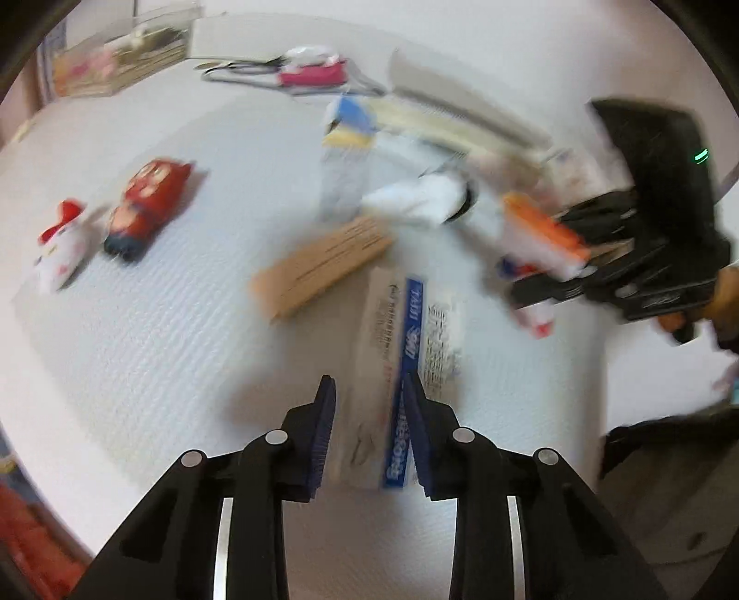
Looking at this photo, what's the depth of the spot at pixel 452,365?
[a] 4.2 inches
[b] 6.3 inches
b
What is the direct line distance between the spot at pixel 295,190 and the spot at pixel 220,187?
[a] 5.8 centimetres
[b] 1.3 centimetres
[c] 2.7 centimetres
a
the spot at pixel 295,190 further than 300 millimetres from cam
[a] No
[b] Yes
a
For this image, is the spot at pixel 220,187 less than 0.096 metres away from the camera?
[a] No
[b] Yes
a
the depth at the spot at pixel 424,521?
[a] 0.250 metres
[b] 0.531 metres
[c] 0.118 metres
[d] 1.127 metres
c
